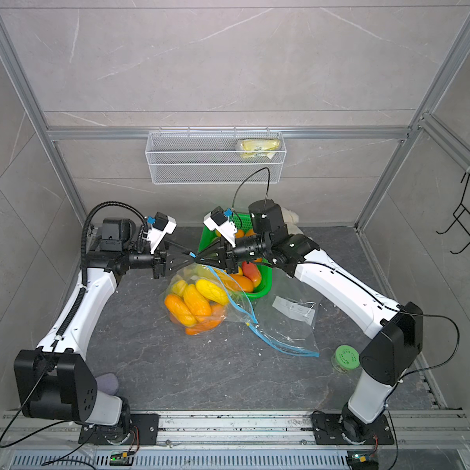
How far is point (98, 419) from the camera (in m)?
0.556
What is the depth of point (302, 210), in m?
1.174
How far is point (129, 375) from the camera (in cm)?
84.7
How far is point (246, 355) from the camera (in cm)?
87.8
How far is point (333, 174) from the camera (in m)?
1.078
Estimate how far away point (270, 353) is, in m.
0.883
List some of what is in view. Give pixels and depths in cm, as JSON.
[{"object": "yellow orange mango", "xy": [177, 306], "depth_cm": 83.5}, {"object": "grey purple cloth", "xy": [109, 383], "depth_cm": 80.4}, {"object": "metal base rail", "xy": [37, 440], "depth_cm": 75.1}, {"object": "red mango", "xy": [250, 271], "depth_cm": 102.2}, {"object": "yellow sponge in wire basket", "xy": [249, 147], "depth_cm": 86.9}, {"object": "green round disc", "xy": [350, 356], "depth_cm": 83.2}]
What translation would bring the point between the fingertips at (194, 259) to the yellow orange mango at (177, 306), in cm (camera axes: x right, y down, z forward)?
-5.9, 14.2, 13.8
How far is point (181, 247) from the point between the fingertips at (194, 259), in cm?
5.6
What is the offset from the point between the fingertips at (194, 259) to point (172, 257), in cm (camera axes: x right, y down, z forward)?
-4.9, -0.6, -3.4
